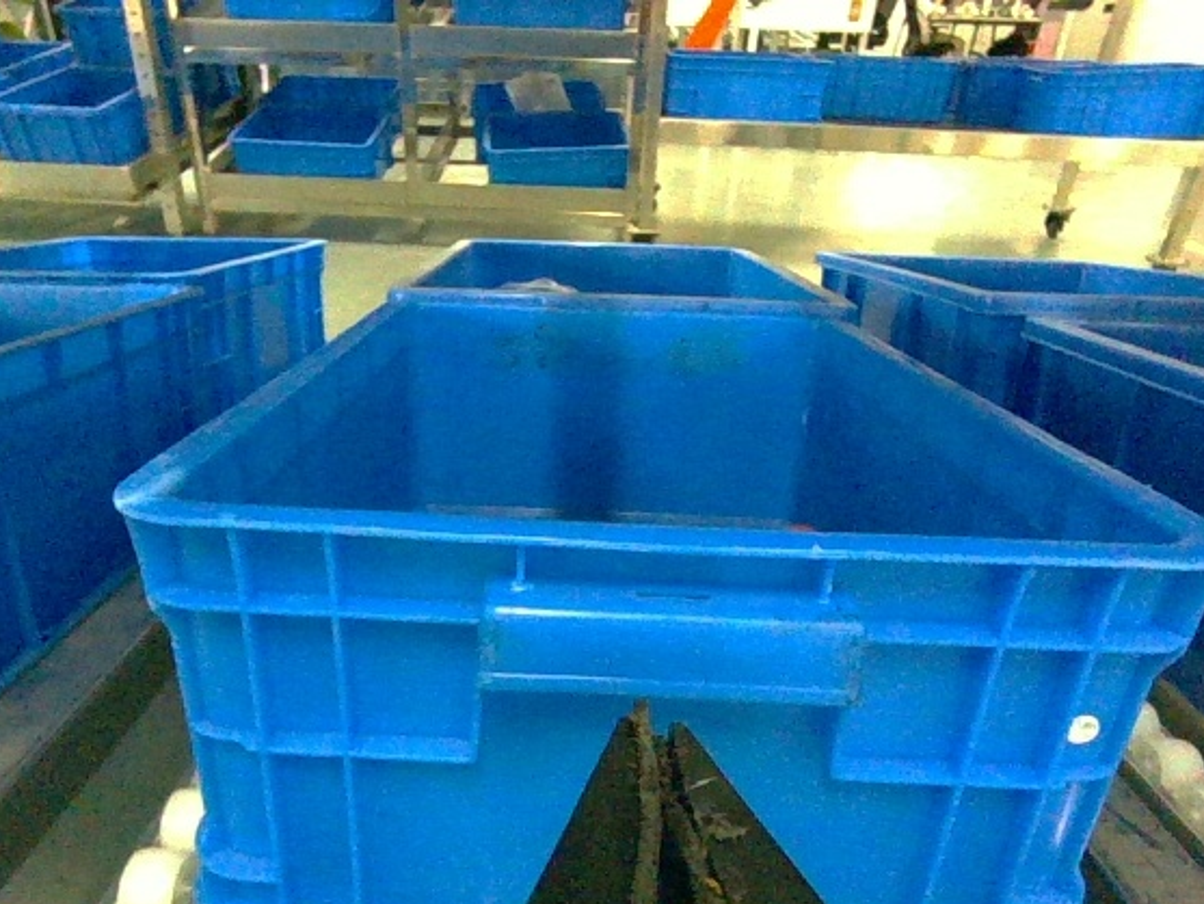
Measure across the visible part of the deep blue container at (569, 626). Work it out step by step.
Real size ≈ 29.6 cm
Edge pixels: (155, 606), (1174, 656)
Apparent size = √((1174 - 155)² + (656 - 606)²) = 1020 px
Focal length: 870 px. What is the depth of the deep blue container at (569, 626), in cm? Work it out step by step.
Distance from the camera = focal length × real size / apparent size = 870 × 29.6 / 1020 = 25.2 cm
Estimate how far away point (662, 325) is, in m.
0.617
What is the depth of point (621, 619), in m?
0.227
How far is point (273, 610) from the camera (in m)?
0.240
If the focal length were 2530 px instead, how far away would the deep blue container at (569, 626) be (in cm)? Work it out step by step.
Distance from the camera = focal length × real size / apparent size = 2530 × 29.6 / 1020 = 73.4 cm
